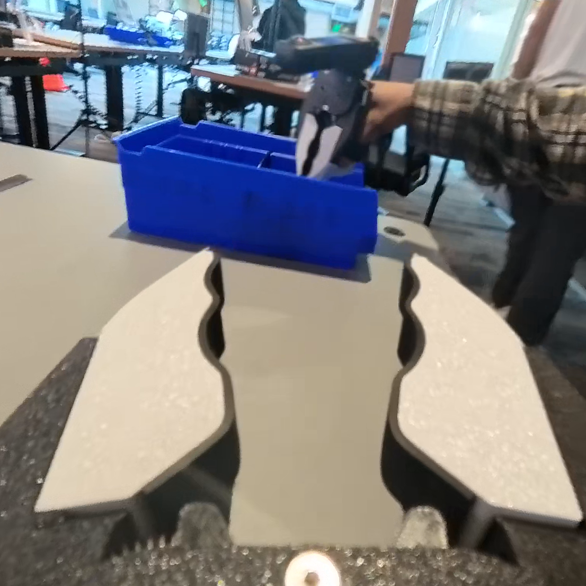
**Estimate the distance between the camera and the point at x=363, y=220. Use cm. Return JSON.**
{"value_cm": 46.5}

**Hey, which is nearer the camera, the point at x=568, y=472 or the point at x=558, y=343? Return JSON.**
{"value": "point at x=568, y=472"}

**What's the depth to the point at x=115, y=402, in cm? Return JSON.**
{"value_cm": 7.8}

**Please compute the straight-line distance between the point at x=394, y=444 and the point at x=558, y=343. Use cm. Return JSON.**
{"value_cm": 227.3}

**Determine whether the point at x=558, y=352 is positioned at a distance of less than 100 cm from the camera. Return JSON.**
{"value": false}

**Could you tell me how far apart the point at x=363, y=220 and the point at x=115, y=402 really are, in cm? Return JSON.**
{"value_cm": 41.5}

